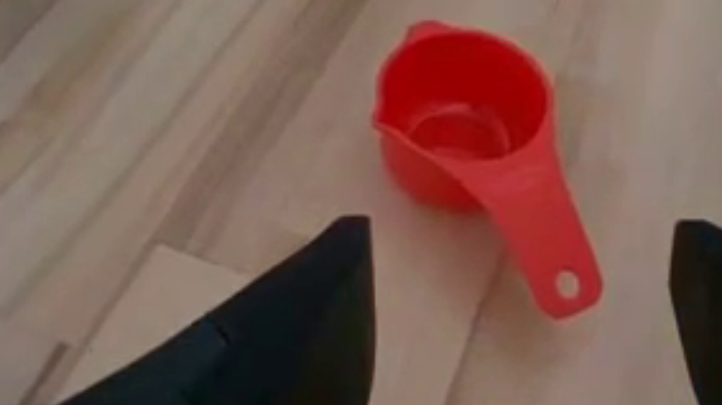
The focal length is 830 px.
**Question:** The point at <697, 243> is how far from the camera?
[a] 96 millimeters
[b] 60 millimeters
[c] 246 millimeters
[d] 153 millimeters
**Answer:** [a] 96 millimeters

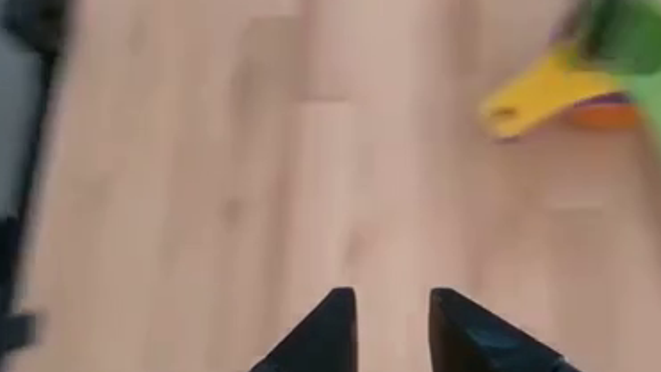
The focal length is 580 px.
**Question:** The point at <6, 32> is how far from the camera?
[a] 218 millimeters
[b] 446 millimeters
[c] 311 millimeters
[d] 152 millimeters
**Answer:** [b] 446 millimeters

